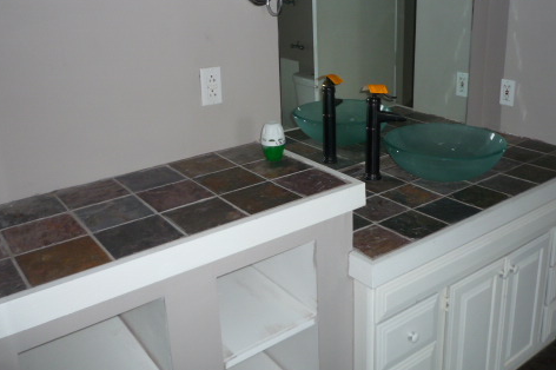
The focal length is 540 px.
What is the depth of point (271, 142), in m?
1.611
